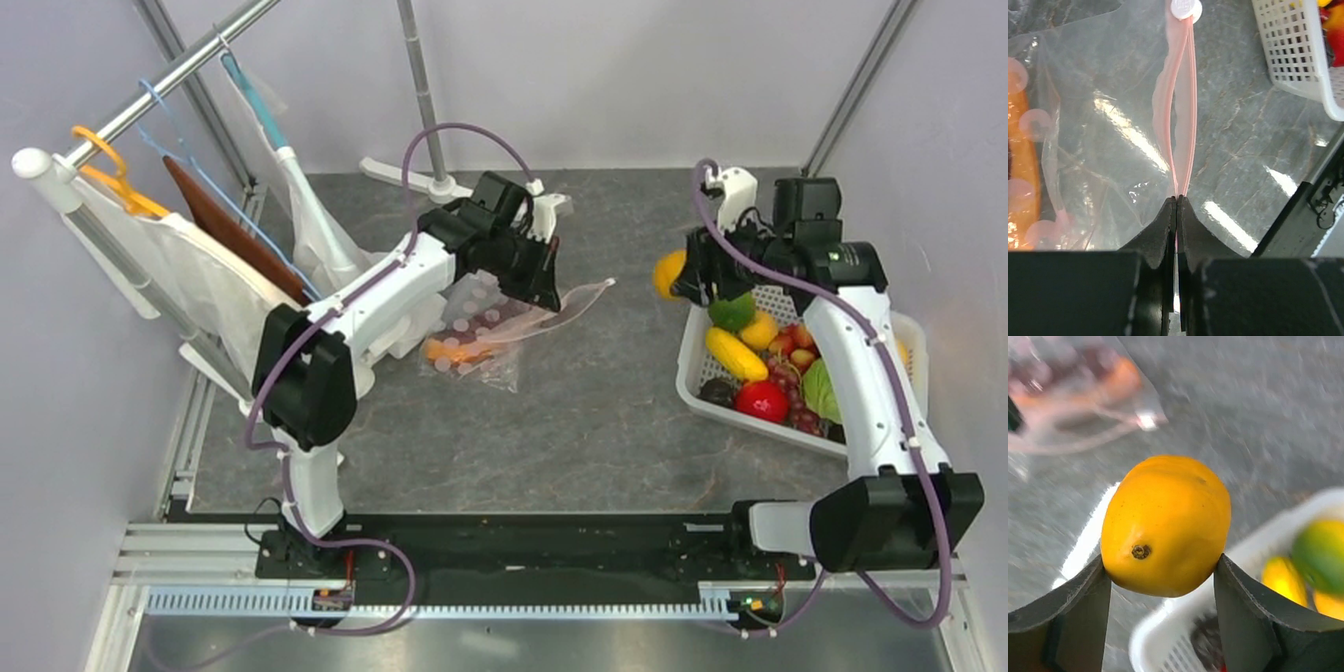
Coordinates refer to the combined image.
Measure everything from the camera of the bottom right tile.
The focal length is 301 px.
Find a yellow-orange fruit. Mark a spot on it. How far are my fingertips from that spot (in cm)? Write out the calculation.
Where the fingertips would meet: at (1163, 562), depth ≈ 14.9 cm
Yellow-orange fruit: at (1164, 524), depth ≈ 11.9 cm
Forward = object depth - fingertip depth = 11.9 - 14.9 = -3.0 cm
Right of the fingertips ≈ 0.1 cm
Down from the fingertips ≈ -1.9 cm
Total distance = √(forward² + right² + down²) = √((-3.0)² + 0.1² + (-1.9)²) = 3.6 cm
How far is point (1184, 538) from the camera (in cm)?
12.1
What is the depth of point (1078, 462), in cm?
40.6
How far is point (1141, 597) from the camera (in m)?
0.39
